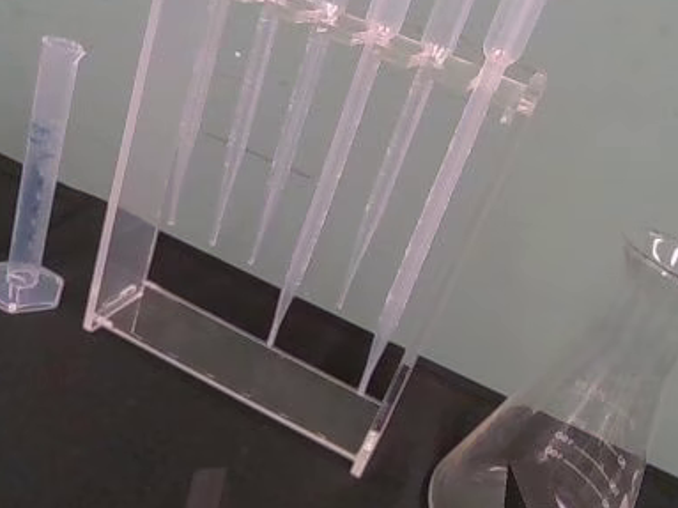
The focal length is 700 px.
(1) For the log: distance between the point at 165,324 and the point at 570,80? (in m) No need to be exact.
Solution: About 0.40 metres
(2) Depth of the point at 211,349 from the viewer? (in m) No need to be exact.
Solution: About 0.35 metres
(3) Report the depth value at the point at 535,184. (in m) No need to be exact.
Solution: About 0.62 metres
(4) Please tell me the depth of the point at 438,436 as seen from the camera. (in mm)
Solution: About 363 millimetres
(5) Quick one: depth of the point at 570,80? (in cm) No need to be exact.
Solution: About 58 centimetres
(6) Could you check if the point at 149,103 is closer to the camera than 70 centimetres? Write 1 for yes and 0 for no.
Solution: 1
